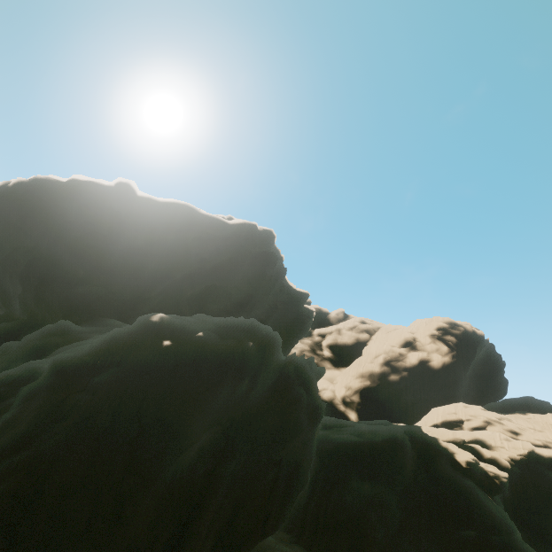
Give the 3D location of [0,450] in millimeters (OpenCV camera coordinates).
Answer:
(-8571, 5438, 8919)

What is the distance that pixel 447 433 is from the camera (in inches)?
976

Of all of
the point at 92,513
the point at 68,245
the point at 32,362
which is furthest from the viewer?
the point at 68,245

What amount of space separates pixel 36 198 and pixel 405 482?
137 feet

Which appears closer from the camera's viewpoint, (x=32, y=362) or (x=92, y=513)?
(x=92, y=513)

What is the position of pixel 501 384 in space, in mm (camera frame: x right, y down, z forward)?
(63403, 30404, 78890)

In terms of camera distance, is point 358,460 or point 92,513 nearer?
point 92,513

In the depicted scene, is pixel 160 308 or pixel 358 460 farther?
pixel 160 308

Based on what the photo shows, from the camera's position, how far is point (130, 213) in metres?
34.1

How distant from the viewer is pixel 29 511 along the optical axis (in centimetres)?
846

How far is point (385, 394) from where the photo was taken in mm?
71344

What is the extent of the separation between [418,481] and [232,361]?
15.1 meters

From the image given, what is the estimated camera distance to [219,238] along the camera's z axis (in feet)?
119

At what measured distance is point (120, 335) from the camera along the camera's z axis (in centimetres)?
1346

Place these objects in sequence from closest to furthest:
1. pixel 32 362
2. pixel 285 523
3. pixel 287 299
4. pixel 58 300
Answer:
pixel 32 362 → pixel 285 523 → pixel 58 300 → pixel 287 299

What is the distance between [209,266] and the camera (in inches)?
1303

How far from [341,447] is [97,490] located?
1371 cm

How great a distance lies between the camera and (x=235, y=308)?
35.7 m

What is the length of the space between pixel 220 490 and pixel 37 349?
613 inches

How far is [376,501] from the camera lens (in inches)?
635

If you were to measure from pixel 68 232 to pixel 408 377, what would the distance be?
245ft

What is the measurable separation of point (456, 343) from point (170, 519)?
83358mm

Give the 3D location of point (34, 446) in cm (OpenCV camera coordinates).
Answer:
(-769, 544, 914)
